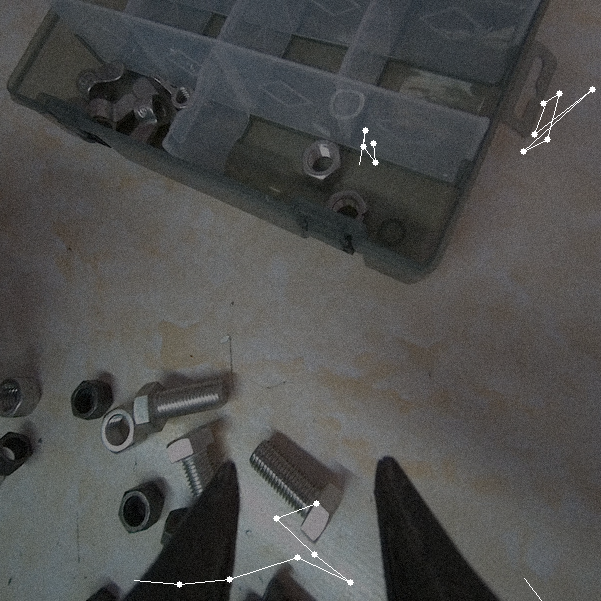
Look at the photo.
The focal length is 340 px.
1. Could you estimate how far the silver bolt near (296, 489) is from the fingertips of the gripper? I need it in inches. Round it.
Estimated at 4 in.
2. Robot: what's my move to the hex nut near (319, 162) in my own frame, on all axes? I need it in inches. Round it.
Head 0 in to the right, 2 in up and 7 in forward.
